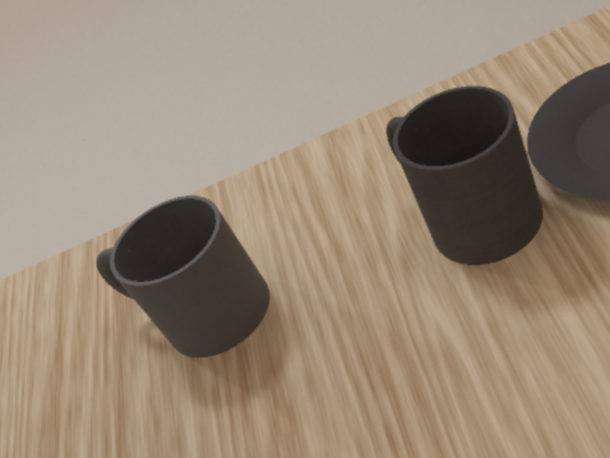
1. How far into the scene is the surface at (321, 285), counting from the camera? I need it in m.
0.644 meters
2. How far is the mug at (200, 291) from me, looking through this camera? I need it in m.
0.599 meters
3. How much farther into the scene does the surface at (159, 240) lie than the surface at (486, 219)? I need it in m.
0.095 meters
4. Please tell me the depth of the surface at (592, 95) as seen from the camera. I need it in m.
0.657 meters
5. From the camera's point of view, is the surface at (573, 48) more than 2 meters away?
no
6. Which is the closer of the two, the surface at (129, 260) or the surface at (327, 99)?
the surface at (129, 260)
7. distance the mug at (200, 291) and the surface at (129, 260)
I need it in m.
0.072 meters
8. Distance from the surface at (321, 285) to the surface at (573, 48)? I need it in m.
0.295 meters
